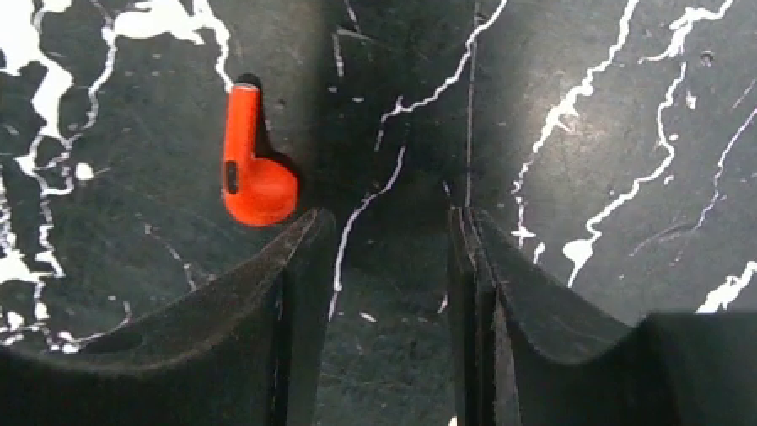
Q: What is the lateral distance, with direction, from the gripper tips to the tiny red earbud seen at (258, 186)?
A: 2.9 centimeters to the left
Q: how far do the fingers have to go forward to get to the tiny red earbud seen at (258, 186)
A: 0.7 centimeters
